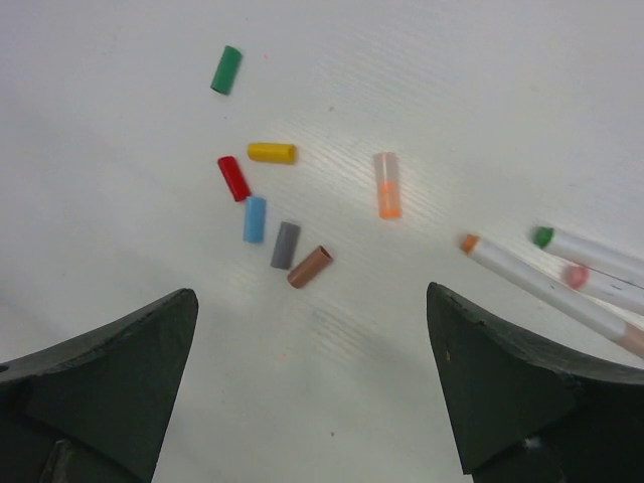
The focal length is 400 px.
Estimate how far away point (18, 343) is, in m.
0.334
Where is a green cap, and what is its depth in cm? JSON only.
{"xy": [544, 233], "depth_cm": 21.4}
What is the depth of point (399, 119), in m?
0.244
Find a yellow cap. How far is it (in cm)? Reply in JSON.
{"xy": [260, 151], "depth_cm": 26.2}
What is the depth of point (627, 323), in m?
0.205
